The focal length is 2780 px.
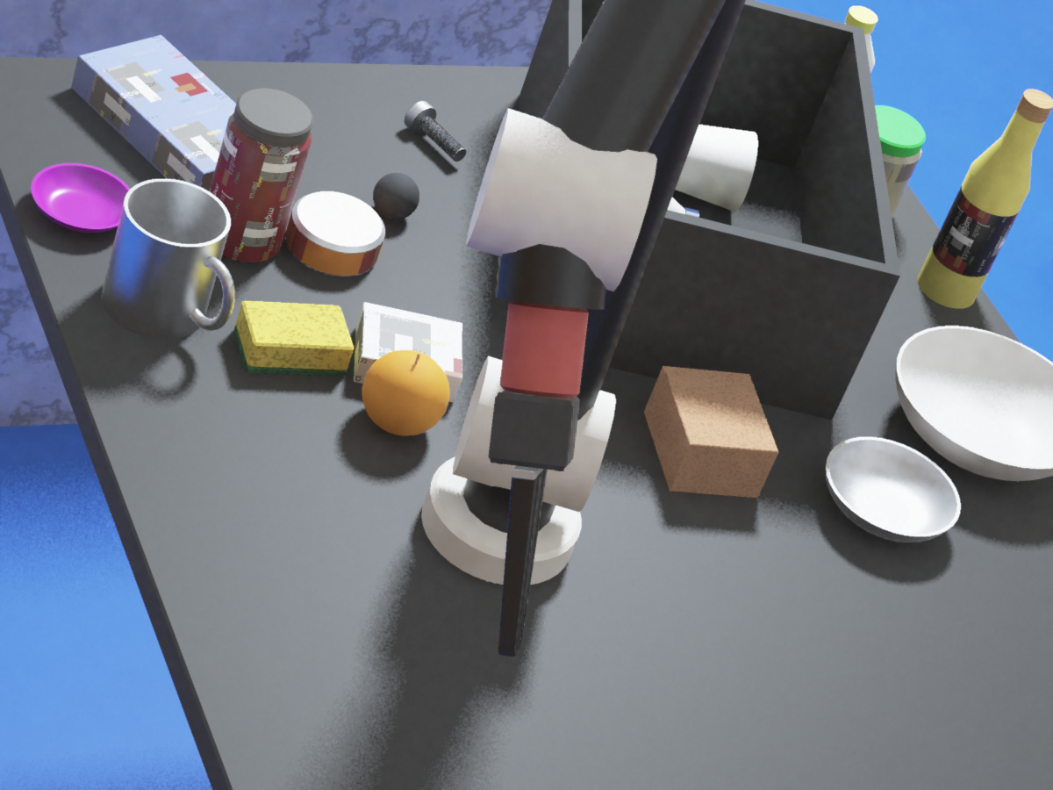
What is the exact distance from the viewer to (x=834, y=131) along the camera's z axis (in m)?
2.68

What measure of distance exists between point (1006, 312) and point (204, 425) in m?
2.13

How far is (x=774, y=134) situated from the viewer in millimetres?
2772

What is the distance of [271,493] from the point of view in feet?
7.27

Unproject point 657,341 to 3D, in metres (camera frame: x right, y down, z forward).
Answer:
(0.116, -0.047, 2.448)

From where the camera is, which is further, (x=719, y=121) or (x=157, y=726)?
(x=157, y=726)

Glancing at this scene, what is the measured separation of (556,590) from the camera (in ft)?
7.31

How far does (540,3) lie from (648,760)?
1.30 m

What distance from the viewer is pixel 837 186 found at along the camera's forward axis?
8.595 ft

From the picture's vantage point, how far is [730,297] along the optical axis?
2.42 m

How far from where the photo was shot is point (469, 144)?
267.0 cm

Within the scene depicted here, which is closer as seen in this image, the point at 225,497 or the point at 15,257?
the point at 225,497

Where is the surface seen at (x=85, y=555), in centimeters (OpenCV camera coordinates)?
(-51.0, 18.5, 321.4)

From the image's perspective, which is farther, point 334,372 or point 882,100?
point 882,100

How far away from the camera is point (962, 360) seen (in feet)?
8.48

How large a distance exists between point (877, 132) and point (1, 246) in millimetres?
1087

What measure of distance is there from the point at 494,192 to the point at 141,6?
49.41 inches

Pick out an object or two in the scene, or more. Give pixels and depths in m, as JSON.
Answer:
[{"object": "bottle", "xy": [984, 209], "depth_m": 2.622}, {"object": "mug", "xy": [168, 261], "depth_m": 2.267}]
